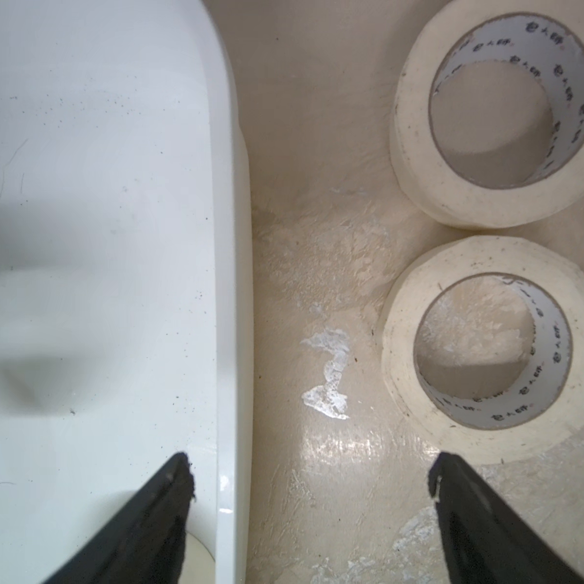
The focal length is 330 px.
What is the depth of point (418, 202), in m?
0.202
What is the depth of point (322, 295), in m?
0.225
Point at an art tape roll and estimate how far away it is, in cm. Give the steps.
Pixel: (507, 427)
Edges: (475, 236), (513, 460)
Size in the image = sqrt((513 - 475)^2 + (460 - 236)^2) = 227 px
Physical size ≈ 11.6 cm
Depth = focal length * physical size / size in the image = 330 * 11.6 / 227 = 16.9 cm
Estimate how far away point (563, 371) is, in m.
0.175
